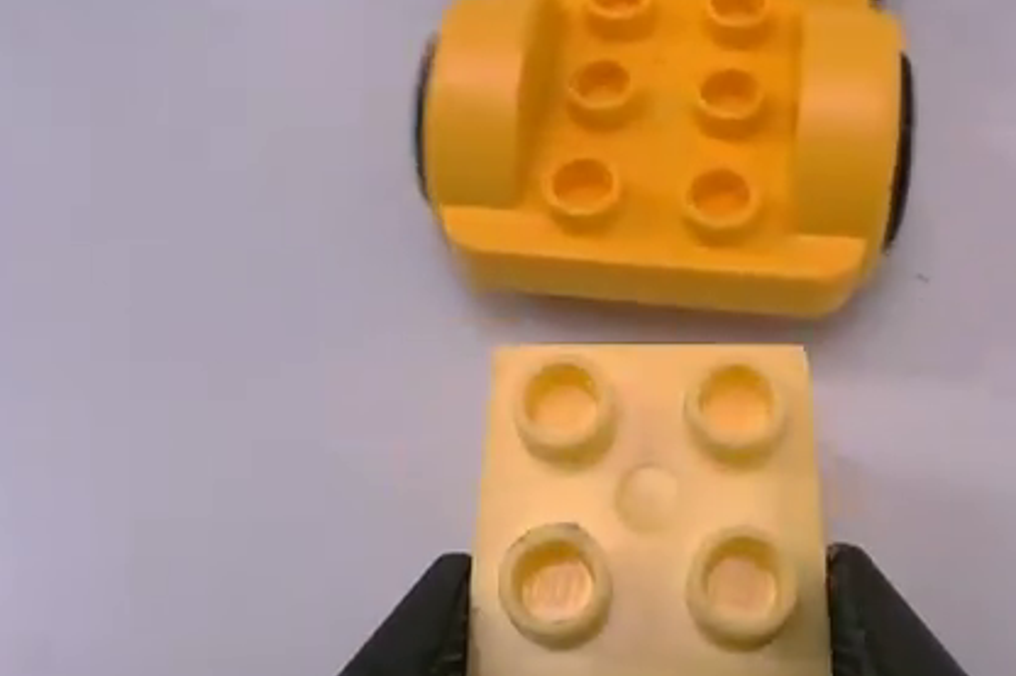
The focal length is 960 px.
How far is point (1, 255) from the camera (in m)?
0.139
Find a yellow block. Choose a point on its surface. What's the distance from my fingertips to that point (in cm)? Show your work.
Where the fingertips would meet: pixel (647, 606), depth ≈ 9.5 cm
Yellow block: pixel (650, 672), depth ≈ 8.2 cm
Ahead = object depth - fingertip depth = 8.2 - 9.5 = -1.3 cm
Right of the fingertips ≈ 0.0 cm
Down from the fingertips ≈ 0.1 cm
Straight-line distance = √(ahead² + right² + down²) = √((-1.3)² + 0.0² + 0.1²) = 1.3 cm
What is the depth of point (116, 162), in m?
0.148
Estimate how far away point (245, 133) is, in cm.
15.0
